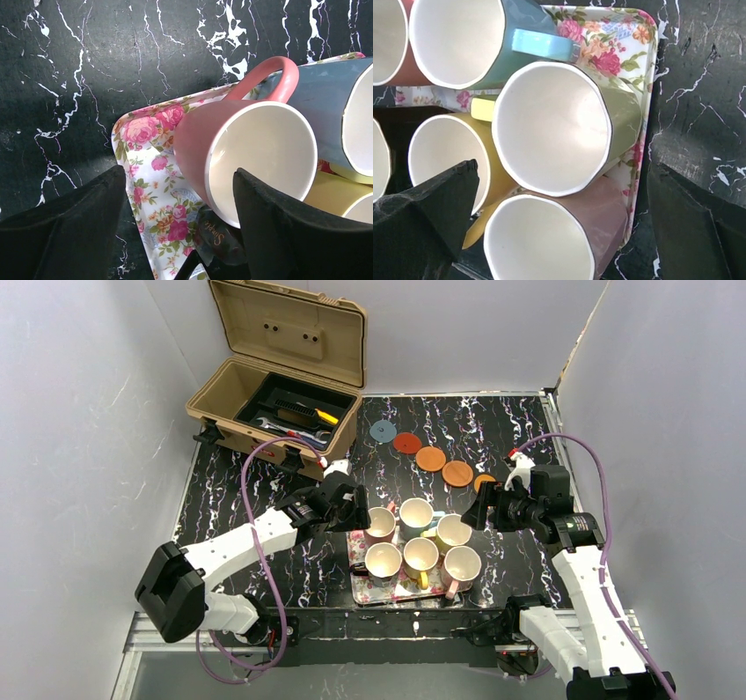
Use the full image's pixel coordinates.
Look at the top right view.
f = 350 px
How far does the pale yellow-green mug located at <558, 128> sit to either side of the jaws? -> left 5 mm
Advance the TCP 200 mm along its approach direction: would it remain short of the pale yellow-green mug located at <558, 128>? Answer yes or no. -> no
